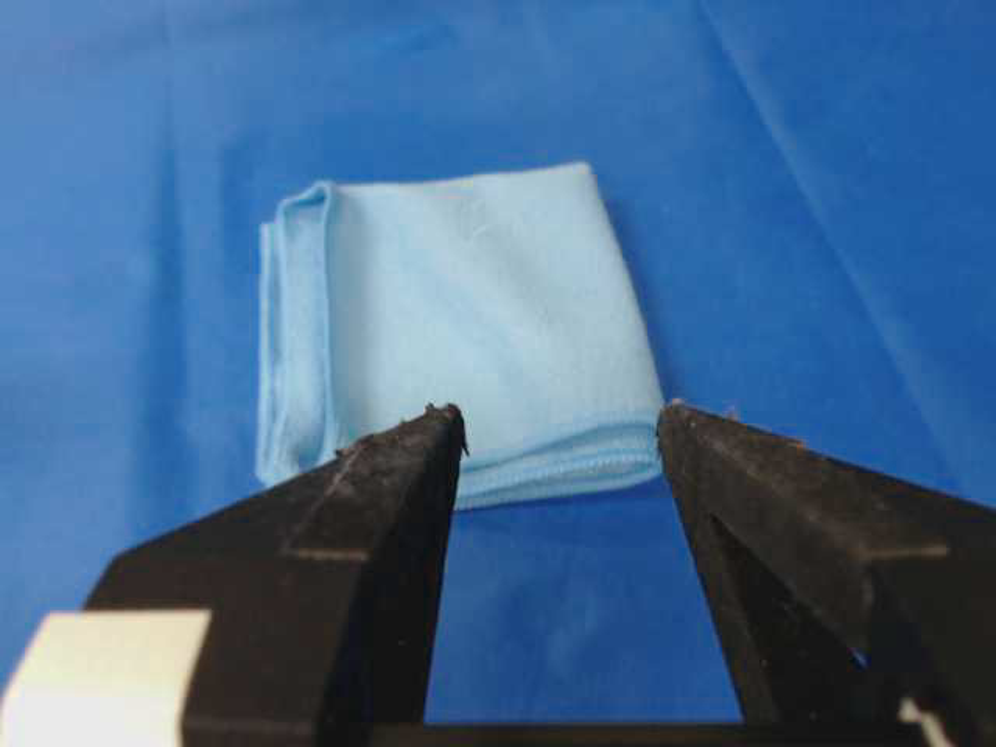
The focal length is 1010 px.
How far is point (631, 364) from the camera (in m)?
0.37
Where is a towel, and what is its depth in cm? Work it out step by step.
Position in the image: (478, 294)
Endpoints: (260, 353), (643, 327)
Size in the image = √((643 − 260)² + (353 − 327)²) = 384 px
Actual size ≈ 14.8 cm
Distance from the camera = focal length × actual size ÷ size in the image = 1010 × 14.8 ÷ 384 = 38.9 cm
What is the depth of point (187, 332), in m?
0.41
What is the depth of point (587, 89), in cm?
50.5
